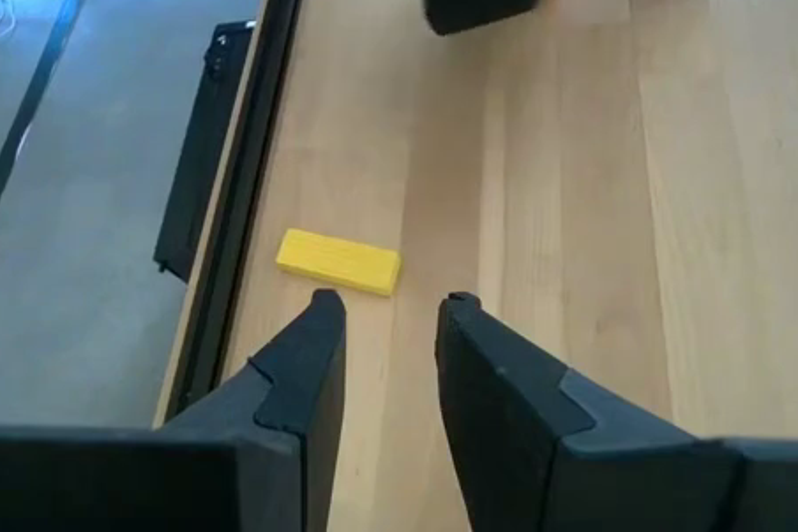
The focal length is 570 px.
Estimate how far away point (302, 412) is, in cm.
6.2
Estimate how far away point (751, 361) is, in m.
0.275
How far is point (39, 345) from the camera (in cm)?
135.4
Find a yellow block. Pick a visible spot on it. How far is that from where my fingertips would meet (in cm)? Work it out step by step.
Where the fingertips would meet: at (392, 320), depth ≈ 11.0 cm
Yellow block: at (346, 264), depth ≈ 34.1 cm
Forward = object depth - fingertip depth = 34.1 - 11.0 = 23.1 cm
Right of the fingertips ≈ -0.5 cm
Down from the fingertips ≈ 0.7 cm
Straight-line distance = √(forward² + right² + down²) = √(23.1² + (-0.5)² + 0.7²) = 23.1 cm
